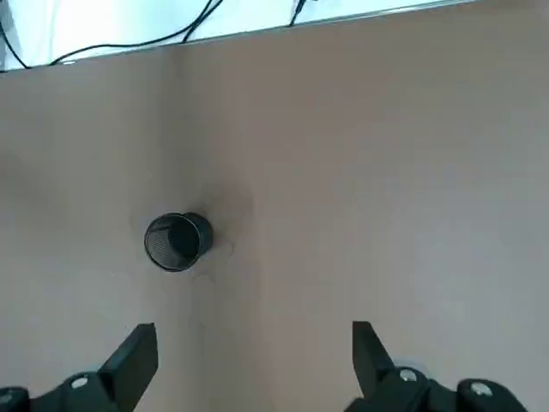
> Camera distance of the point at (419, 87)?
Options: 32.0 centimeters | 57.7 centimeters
57.7 centimeters
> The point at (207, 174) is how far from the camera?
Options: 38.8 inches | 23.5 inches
23.5 inches
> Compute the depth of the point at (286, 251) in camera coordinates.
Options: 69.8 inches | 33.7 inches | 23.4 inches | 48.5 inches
23.4 inches
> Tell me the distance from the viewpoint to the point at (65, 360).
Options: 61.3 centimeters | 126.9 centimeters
61.3 centimeters
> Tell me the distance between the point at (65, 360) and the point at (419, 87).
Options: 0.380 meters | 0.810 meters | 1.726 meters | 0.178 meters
0.810 meters
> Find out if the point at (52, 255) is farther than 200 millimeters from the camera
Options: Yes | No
Yes
